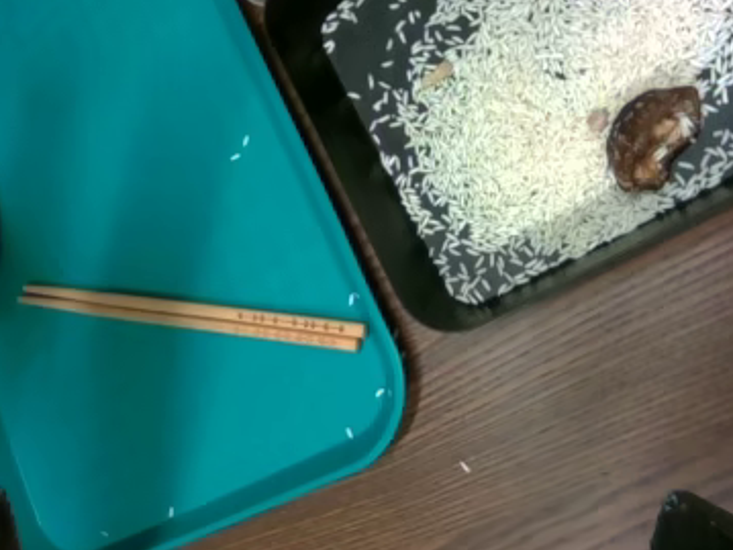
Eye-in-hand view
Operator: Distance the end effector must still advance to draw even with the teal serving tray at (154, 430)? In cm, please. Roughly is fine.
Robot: 25 centimetres or so.
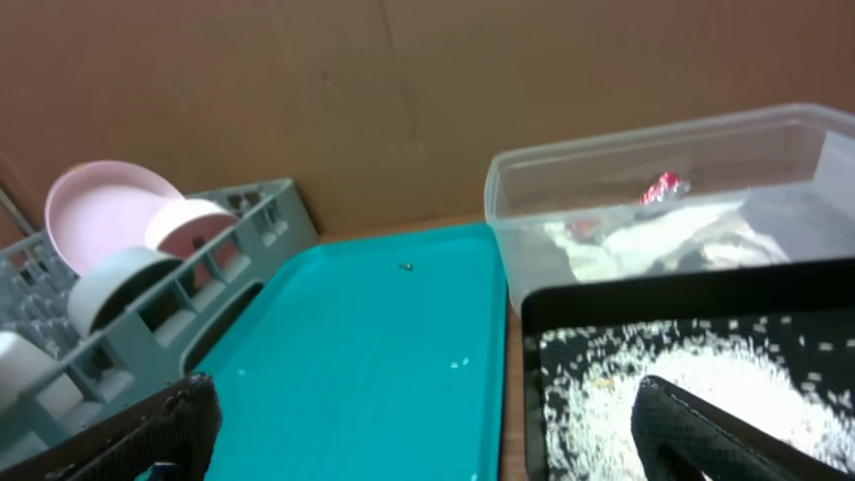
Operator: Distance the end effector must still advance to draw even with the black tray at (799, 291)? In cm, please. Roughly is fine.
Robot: 21 centimetres or so.
